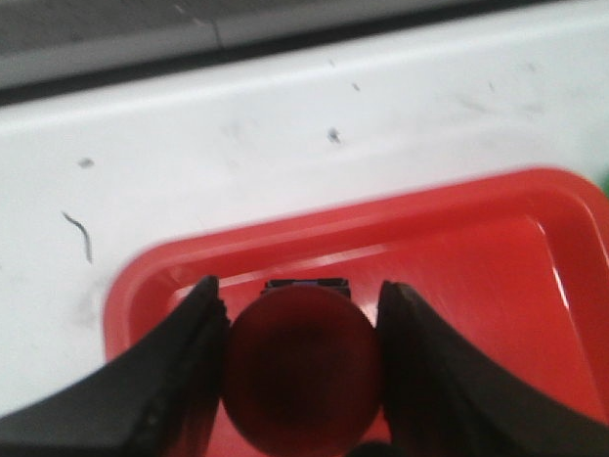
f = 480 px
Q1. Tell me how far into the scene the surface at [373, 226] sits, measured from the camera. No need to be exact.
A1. The estimated depth of the surface at [373, 226] from the camera is 25 cm.

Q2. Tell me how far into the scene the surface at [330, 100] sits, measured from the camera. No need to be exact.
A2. The estimated depth of the surface at [330, 100] from the camera is 29 cm.

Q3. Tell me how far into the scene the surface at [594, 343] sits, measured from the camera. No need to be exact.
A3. The estimated depth of the surface at [594, 343] from the camera is 26 cm.

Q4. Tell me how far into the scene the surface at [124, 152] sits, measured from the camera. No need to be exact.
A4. The estimated depth of the surface at [124, 152] from the camera is 29 cm.

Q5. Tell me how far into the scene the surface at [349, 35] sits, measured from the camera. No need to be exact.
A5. The estimated depth of the surface at [349, 35] from the camera is 30 cm.

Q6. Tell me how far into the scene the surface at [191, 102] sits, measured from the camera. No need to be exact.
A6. The estimated depth of the surface at [191, 102] from the camera is 29 cm.

